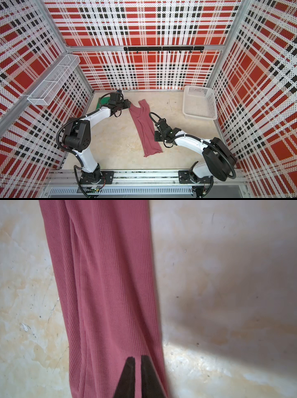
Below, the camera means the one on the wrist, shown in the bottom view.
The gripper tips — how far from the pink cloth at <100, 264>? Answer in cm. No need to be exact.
10

